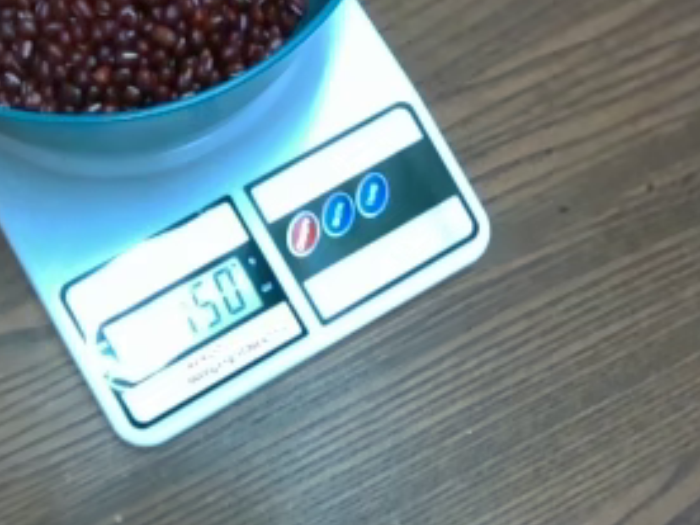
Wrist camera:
Checking: how far is the surface at <54, 485> from my camera right now (centimeters)? 27.3 centimetres
Quick sanity check: the surface at <115, 13> more than 20 centimetres out from the camera? yes
What is the distance between the camera and the surface at <333, 270> (centimeters)? 29.4 centimetres
